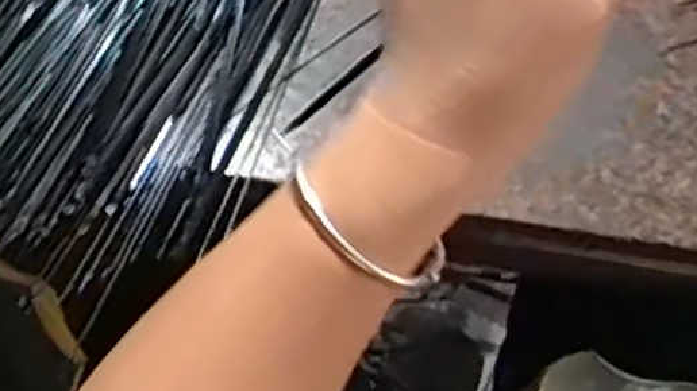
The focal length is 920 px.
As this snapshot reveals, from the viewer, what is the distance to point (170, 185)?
0.468 metres

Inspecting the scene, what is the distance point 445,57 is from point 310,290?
8.3 cm

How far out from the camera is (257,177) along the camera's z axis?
0.484 meters

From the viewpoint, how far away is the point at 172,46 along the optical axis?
1.593 feet

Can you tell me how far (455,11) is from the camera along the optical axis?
0.265 meters

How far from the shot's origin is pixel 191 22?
49.0 centimetres

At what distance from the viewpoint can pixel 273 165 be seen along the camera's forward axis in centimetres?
48.7

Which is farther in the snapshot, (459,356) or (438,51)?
(459,356)

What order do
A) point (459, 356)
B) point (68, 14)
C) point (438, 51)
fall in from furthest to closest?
1. point (459, 356)
2. point (68, 14)
3. point (438, 51)

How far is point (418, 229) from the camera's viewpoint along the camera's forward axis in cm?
28.5

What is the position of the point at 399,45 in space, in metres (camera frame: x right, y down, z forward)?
(0.015, -0.047, 0.284)

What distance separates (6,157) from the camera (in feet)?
1.480

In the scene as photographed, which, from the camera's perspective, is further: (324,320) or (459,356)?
(459,356)

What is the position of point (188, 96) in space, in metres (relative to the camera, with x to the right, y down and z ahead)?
(-0.086, -0.054, 0.491)

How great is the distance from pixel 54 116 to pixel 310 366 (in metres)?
0.230

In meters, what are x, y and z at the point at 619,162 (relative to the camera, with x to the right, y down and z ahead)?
(0.150, -0.019, 0.526)

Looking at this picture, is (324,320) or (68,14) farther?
(68,14)

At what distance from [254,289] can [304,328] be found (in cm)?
2.0

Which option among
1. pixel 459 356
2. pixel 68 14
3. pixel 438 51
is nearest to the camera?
pixel 438 51

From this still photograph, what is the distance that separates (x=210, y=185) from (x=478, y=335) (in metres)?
0.882

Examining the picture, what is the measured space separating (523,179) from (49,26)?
26.6 cm

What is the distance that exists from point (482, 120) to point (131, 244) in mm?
238

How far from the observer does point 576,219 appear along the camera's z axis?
50.6 cm
